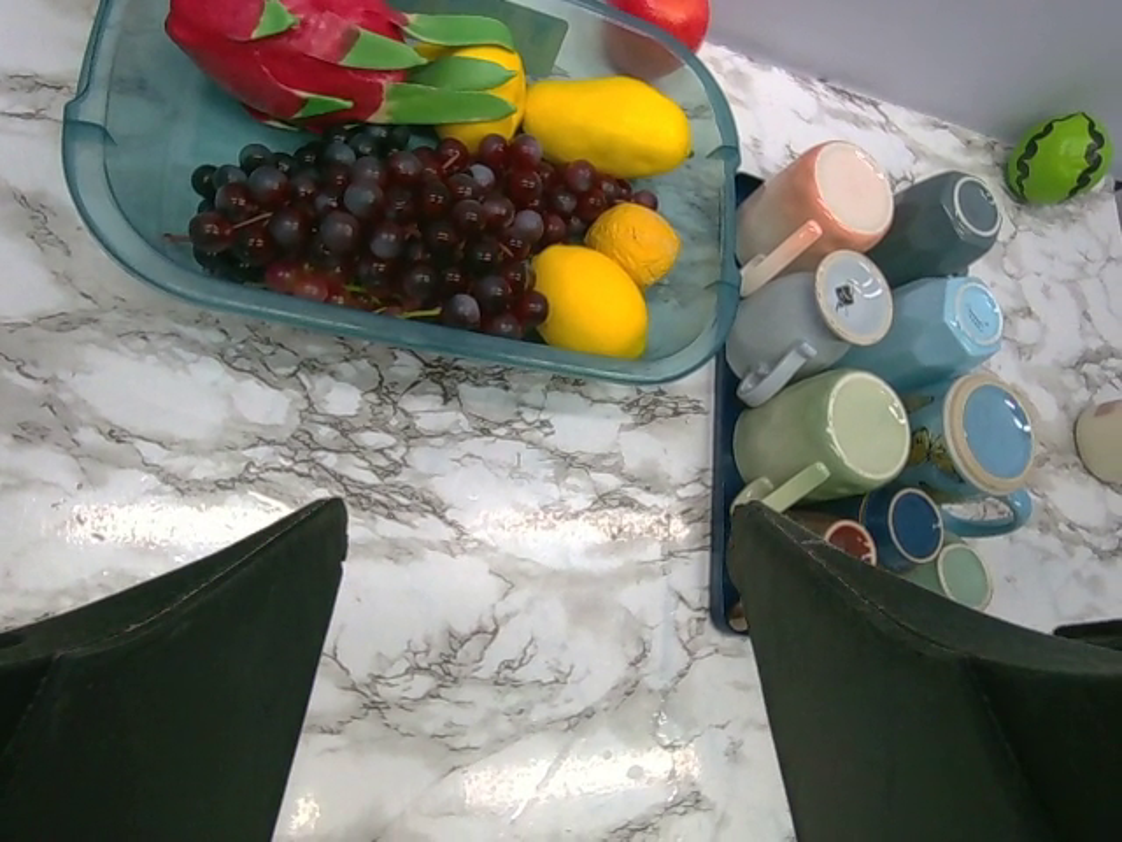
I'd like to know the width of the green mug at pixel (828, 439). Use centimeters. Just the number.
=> 8.0
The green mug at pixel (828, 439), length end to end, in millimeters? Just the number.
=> 115
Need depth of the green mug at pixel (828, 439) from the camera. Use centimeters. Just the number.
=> 42.8
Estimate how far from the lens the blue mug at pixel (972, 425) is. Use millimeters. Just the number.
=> 444
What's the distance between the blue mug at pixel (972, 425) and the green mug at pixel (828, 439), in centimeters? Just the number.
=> 10.3
